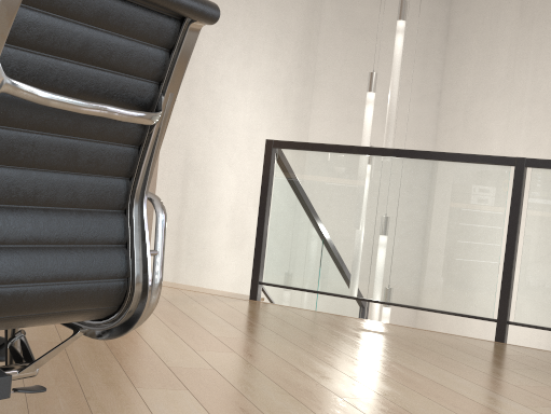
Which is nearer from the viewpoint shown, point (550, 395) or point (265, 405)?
point (265, 405)

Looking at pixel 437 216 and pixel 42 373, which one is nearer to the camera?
pixel 42 373

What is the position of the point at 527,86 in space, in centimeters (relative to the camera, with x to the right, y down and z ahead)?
(193, -92, 748)

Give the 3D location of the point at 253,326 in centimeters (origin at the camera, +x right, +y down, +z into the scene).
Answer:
(-11, 60, 481)

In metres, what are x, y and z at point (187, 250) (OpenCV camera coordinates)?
(-0.65, 0.32, 6.96)

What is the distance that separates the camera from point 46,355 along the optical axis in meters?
1.69

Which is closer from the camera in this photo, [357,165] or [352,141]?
[357,165]

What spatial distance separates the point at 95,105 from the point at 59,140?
101 millimetres

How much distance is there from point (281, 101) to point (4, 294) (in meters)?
6.72

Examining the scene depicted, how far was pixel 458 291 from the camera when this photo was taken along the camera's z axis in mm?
5354

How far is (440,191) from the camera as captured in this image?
5425 mm

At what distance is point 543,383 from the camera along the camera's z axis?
4.07 m

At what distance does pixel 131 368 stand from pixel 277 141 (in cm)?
271

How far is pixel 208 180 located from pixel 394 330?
238 centimetres

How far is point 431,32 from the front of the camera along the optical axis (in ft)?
29.0

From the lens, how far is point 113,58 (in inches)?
58.6

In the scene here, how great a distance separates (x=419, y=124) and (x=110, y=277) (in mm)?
7439

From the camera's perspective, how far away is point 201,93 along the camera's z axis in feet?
22.7

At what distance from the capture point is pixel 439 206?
17.8 feet

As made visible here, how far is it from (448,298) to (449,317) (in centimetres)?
300

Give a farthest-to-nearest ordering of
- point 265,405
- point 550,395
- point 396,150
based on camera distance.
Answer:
point 396,150 → point 550,395 → point 265,405

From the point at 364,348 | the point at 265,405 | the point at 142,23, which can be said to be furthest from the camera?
the point at 364,348

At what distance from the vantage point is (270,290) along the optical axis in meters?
6.12
